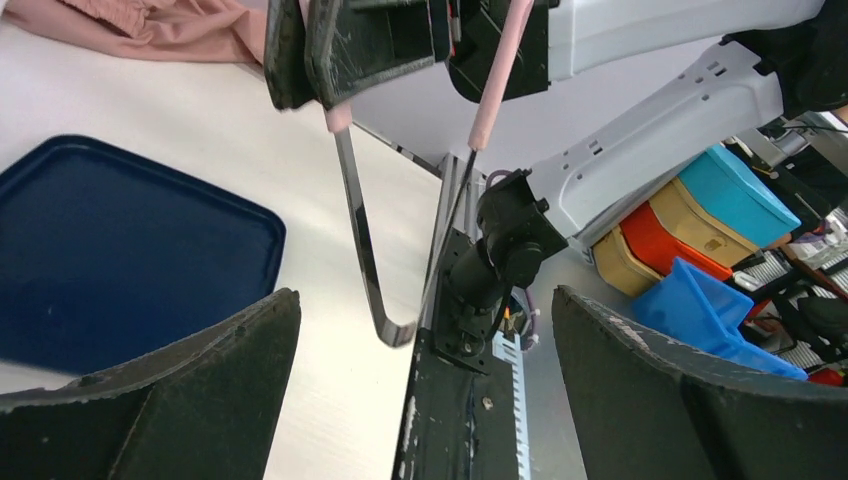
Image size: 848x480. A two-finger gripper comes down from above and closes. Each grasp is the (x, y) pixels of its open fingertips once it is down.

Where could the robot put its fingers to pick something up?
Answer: [[252, 156], [468, 290]]

